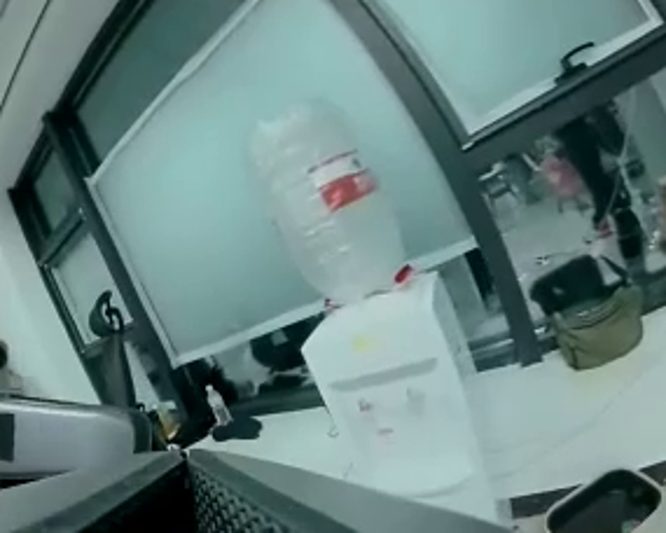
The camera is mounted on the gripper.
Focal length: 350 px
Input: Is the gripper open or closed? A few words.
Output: Can't tell; no jaws clearly visible
Input: Looking at this photo, is the spot at pixel [118, 162] farther from the camera than the spot at pixel [297, 255]? True or false?
Output: True
Input: Which is further into the scene, the spot at pixel [466, 471] or the spot at pixel [125, 272]?
Output: The spot at pixel [125, 272]
Input: Which one is closer to the lens, the dispenser at [389, 377] or the spot at pixel [328, 8], in this image?
Output: The dispenser at [389, 377]
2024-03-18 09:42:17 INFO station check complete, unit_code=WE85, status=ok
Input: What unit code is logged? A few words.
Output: WE85
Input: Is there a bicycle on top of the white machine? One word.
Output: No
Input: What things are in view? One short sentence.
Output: A water dispenser with a large bottle, windows with pale blinds, an olive-green bag, a small bottle and a dark bin.
